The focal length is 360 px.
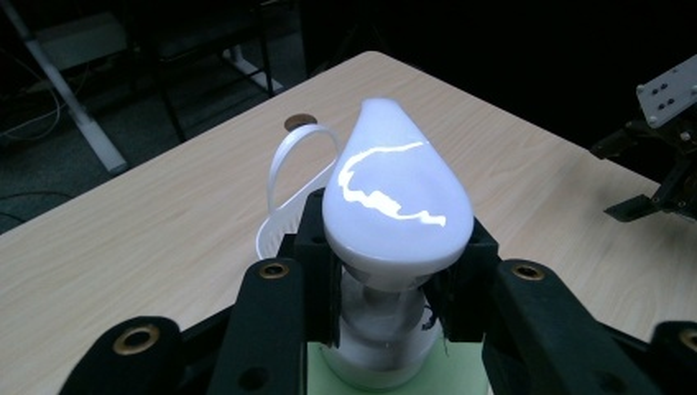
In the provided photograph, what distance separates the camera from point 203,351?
0.216 ft

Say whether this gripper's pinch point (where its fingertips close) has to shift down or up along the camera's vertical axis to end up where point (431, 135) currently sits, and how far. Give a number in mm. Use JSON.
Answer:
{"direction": "up", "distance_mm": 98}

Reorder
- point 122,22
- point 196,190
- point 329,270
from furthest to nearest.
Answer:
point 122,22 → point 196,190 → point 329,270

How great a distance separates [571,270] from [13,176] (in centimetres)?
179.1

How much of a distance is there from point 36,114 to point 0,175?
38.6cm

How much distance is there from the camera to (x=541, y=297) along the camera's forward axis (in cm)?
6.4

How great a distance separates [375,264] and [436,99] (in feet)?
1.815

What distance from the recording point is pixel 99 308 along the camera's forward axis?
347 millimetres

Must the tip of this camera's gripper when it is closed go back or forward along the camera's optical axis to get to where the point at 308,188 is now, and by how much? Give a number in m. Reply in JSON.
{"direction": "forward", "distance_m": 0.202}

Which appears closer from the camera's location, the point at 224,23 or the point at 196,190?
the point at 196,190

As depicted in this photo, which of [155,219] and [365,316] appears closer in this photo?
[365,316]

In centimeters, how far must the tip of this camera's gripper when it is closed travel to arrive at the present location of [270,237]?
19.7

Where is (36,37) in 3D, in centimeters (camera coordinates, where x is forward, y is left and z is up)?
(128.1, 112.5, 58.0)

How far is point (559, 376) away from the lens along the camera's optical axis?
48 mm

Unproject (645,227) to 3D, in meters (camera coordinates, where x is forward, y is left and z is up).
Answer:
(0.415, -0.348, -0.035)

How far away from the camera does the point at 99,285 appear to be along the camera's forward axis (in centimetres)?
36.3

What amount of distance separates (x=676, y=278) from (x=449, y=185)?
44.1cm

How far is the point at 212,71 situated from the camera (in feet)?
5.995

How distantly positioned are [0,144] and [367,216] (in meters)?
2.007

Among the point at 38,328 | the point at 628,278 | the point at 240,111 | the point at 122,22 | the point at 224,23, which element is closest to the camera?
the point at 38,328

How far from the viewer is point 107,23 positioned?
4.431ft

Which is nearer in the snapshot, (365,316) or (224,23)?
(365,316)

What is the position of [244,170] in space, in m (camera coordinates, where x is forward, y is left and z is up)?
(0.472, 0.138, 0.036)

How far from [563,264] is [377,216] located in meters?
0.387

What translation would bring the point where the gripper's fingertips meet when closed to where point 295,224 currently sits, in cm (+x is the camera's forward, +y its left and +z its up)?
(20.3, 5.7, -1.6)

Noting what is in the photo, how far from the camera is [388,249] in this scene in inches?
2.83

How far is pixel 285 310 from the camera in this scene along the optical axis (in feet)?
0.200
